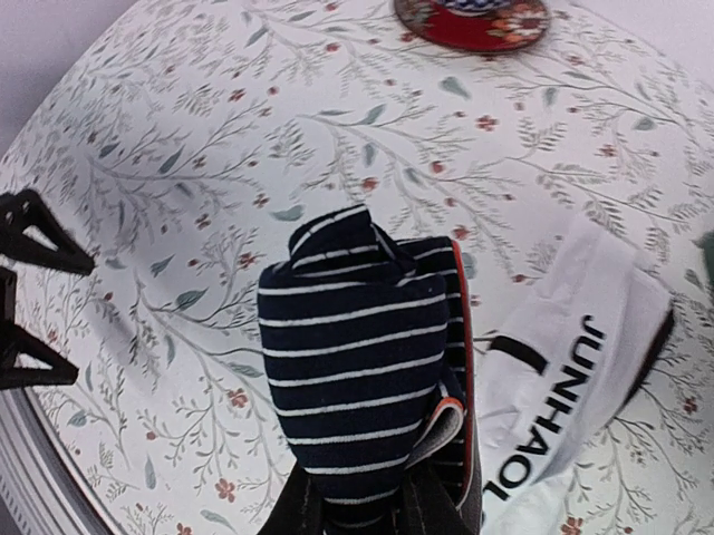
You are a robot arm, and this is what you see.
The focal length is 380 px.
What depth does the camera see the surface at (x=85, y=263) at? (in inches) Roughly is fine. Its depth is about 7 inches.
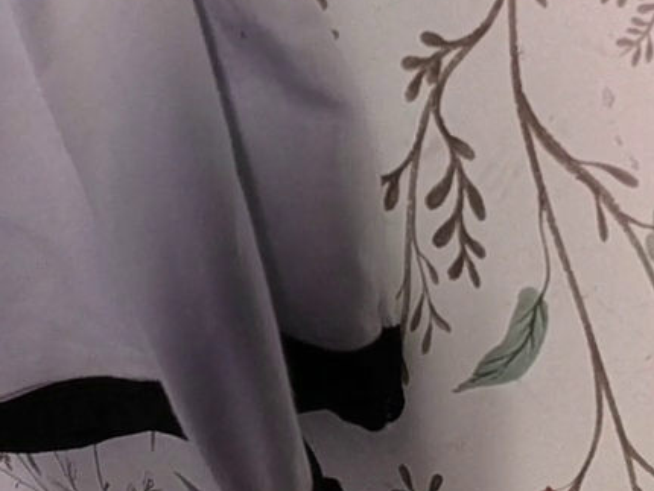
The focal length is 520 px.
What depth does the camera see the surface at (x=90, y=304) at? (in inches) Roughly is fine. Its depth is about 5 inches.
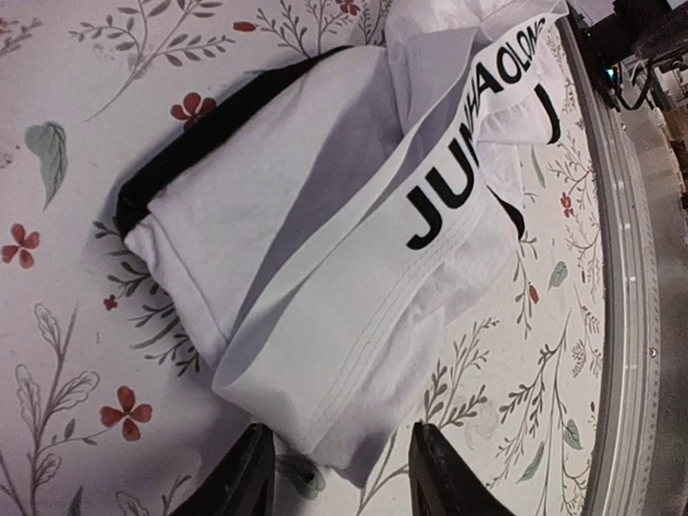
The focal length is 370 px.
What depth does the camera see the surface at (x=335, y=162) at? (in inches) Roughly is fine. Its depth is about 4 inches.
